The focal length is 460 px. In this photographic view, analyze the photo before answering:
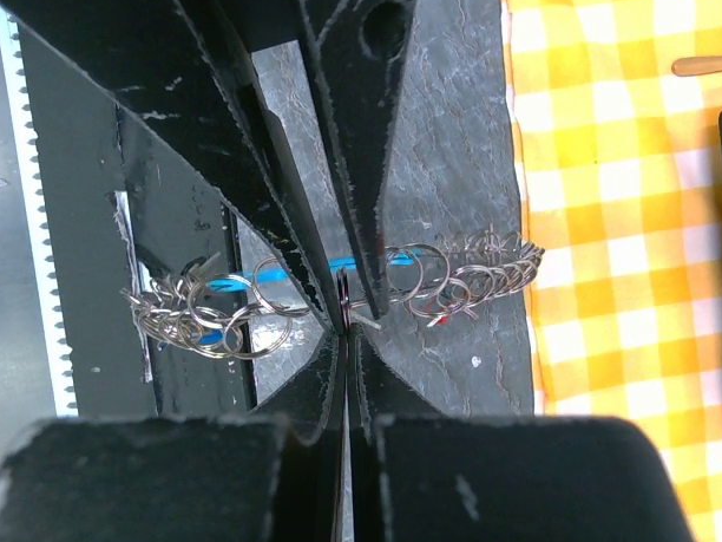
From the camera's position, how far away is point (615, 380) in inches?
12.20

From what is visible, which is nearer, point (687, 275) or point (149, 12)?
point (149, 12)

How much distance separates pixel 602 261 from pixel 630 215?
0.035m

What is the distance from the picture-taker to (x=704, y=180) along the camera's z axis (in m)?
0.305

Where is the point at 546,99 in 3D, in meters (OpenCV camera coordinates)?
(0.119, -0.110, 0.296)

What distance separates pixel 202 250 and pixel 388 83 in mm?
248

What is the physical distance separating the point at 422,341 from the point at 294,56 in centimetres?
20.5

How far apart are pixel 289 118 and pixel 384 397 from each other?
9.76 inches

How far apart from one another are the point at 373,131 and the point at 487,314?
24.7cm

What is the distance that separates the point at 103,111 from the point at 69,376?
174 millimetres

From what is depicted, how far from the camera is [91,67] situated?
64 millimetres

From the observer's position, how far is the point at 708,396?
0.314 m

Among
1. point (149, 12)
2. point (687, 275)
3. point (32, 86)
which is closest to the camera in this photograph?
point (149, 12)

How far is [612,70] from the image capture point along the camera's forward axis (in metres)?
0.296

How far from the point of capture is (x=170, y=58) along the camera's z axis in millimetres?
66

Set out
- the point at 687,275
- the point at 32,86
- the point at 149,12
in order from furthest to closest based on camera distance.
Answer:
the point at 687,275, the point at 32,86, the point at 149,12

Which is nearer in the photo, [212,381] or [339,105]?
[339,105]

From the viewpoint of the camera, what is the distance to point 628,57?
0.298 m

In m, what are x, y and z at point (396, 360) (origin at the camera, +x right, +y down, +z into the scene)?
(0.024, 0.060, 0.310)

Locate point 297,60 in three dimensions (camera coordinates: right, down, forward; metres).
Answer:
(-0.041, -0.135, 0.295)

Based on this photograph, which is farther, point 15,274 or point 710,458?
point 710,458

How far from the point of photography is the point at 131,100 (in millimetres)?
70

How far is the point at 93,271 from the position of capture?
296 millimetres
